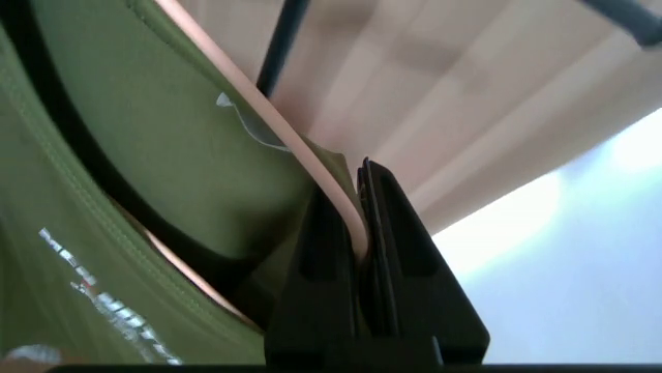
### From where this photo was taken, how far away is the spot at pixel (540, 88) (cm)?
About 61.9 centimetres from the camera.

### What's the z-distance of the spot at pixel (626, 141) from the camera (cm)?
The spot at pixel (626, 141) sits about 65.6 centimetres away.

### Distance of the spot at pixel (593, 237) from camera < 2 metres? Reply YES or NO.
YES.

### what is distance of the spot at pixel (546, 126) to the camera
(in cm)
69.2 centimetres.

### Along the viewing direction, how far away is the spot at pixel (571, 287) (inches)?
That's 28.5 inches.

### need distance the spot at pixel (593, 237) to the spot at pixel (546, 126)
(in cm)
About 25.3 centimetres, straight-line.

